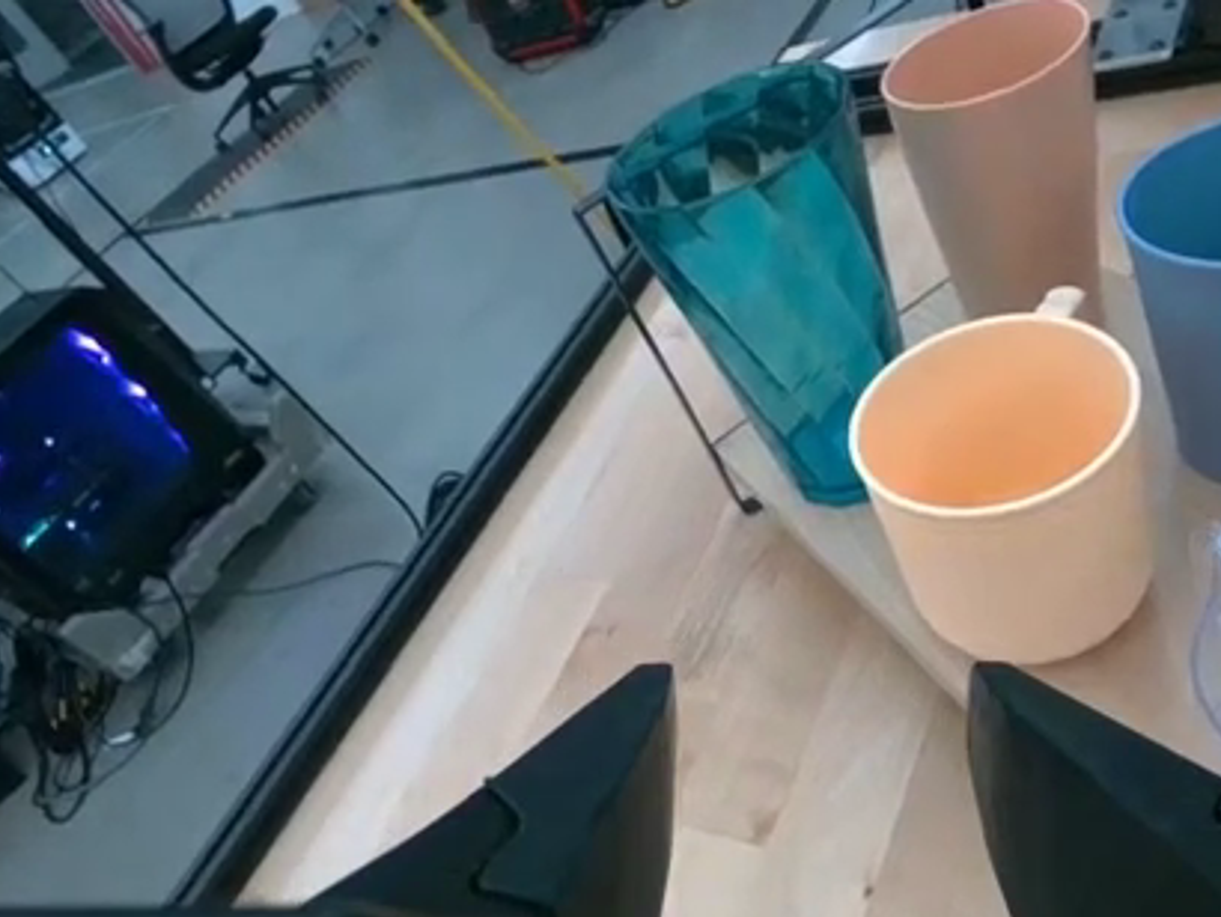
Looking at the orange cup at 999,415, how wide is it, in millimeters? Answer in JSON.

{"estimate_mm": 74}

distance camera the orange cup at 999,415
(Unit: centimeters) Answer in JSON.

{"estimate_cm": 32.5}

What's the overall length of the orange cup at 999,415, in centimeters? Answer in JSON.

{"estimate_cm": 11.1}

